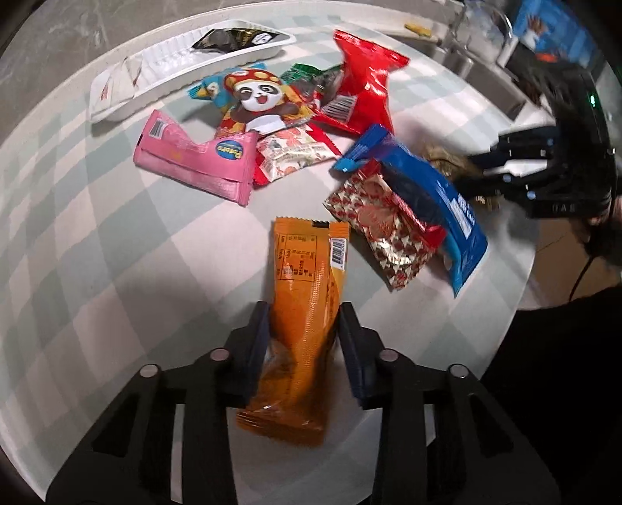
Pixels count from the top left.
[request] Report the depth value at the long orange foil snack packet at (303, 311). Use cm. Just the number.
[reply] 12
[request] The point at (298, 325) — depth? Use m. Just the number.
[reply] 0.11
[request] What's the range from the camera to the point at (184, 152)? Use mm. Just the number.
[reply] 167
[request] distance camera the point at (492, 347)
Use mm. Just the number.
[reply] 156
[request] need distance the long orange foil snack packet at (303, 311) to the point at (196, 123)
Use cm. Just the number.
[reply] 23
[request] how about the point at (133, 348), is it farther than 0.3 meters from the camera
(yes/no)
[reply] no
